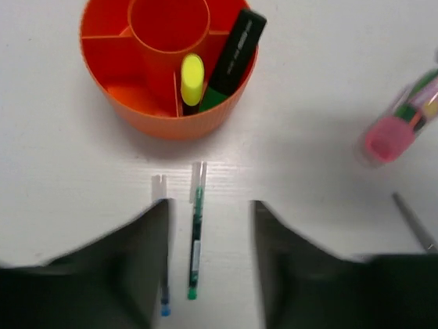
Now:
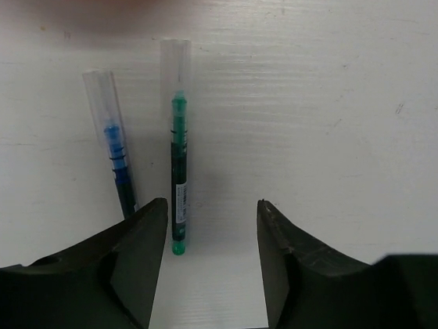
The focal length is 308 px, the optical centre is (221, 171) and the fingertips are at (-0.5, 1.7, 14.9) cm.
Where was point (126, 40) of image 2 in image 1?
[175, 162]
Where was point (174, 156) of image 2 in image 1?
[194, 222]
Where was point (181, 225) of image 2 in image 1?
[196, 272]
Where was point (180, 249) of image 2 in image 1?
[193, 295]
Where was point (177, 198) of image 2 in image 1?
[194, 250]
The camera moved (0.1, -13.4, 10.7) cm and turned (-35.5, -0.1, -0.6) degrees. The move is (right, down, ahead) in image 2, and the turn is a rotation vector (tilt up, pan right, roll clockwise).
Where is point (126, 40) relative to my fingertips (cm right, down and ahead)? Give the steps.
In image 1: (175, 162)
Lens distortion: small
With the camera's turn undone = (175, 162) rotated by (35.5, 0.1, 0.6) degrees = (165, -63)
Disparity in y = -63 − 40 = -103 px
Pixels from centre = -63 − 171 = -234 px
Depth = (focal length × move down − pixels from centre × move ahead) / disparity = (308 × (-13.4) − (-234) × 10.7) / (-103) = (-4127.2 − (-2503.8)) / (-103) = -1623.4 / (-103) = 15.8 cm
Right of the camera = (x − centre x) × depth / focal length = (126 − 221) × 15.8 / 308 = -4.9 cm
Down from the camera = (y − centre y) × depth / focal length = (40 − 171) × 15.8 / 308 = -6.7 cm
From the fingertips = (right, down, depth) − fingertips = (-4.9, -6.7, 15.8) − (-0.5, 1.7, 14.9) = (-4.4, -8.4, 0.9) cm
Would closing now pinch that exact spot? no
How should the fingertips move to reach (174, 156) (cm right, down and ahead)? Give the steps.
In image 1: (194, 222)
Lens distortion: small
With the camera's turn undone = (194, 222) rotated by (35.5, 0.1, 0.6) degrees = (192, 20)
Disparity in y = 20 − 156 = -136 px
Pixels from centre = 20 − 171 = -151 px
Depth = (focal length × move down − pixels from centre × move ahead) / disparity = (308 × (-13.4) − (-151) × 10.7) / (-136) = (-4127.2 − (-1615.7)) / (-136) = -2511.5 / (-136) = 18.5 cm
Right of the camera = (x − centre x) × depth / focal length = (174 − 221) × 18.5 / 308 = -2.8 cm
Down from the camera = (y − centre y) × depth / focal length = (156 − 171) × 18.5 / 308 = -0.9 cm
From the fingertips = (right, down, depth) − fingertips = (-2.8, -0.9, 18.5) − (-0.5, 1.7, 14.9) = (-2.3, -2.6, 3.6) cm
Would closing now pinch that exact spot? no
